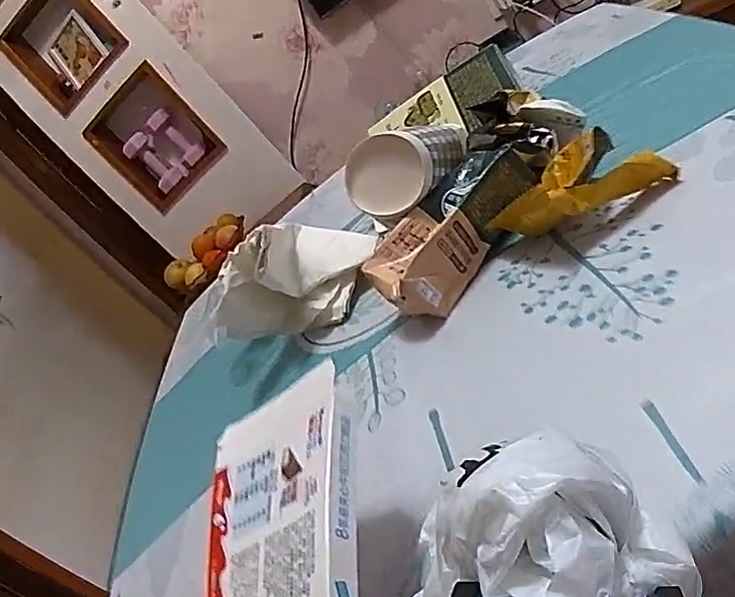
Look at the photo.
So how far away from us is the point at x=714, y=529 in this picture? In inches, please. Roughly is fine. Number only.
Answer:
5
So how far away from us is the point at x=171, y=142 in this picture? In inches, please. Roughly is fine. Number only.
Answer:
72
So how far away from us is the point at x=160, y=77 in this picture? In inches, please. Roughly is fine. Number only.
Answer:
68
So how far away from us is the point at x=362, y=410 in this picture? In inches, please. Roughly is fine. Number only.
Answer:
12
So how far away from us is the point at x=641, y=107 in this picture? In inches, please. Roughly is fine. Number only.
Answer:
14
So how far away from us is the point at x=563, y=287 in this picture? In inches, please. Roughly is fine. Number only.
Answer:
10
